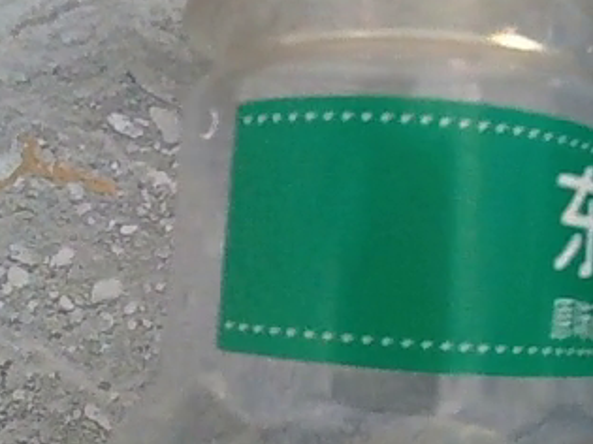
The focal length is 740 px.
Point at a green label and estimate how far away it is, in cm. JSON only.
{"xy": [428, 236], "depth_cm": 5.0}
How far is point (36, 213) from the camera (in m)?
0.101
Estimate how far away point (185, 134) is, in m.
0.100
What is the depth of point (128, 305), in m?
0.101
